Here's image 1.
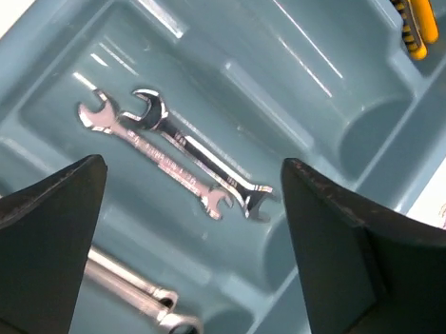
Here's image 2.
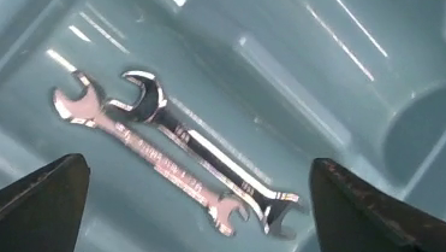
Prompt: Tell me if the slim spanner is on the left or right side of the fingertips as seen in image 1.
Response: left

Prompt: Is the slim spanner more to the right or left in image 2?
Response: left

